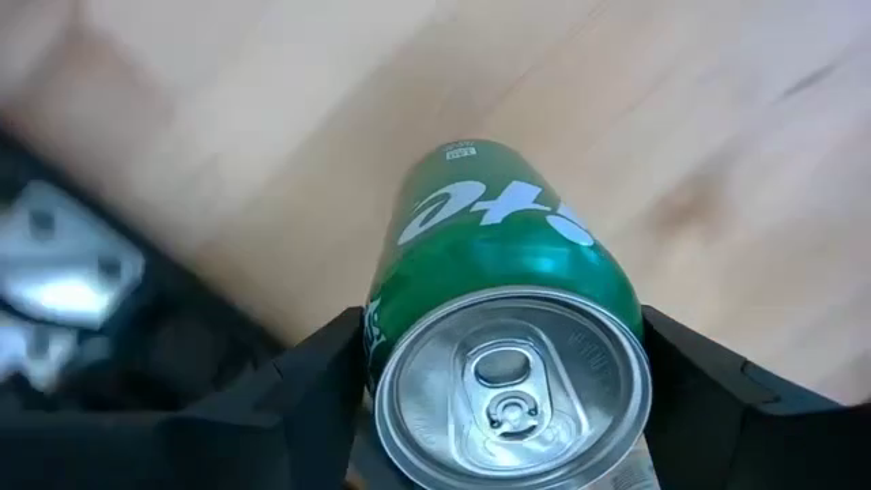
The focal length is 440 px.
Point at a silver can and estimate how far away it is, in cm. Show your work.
Pixel: (512, 396)
Edge pixels: (379, 387), (649, 387)
Apparent size = 649 - 379 = 270 px
Actual size: about 5.1 cm
Depth = focal length * actual size / apparent size = 440 * 5.1 / 270 = 8.3 cm
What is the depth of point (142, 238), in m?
0.208
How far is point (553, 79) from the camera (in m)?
0.203
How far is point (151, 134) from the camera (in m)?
0.195
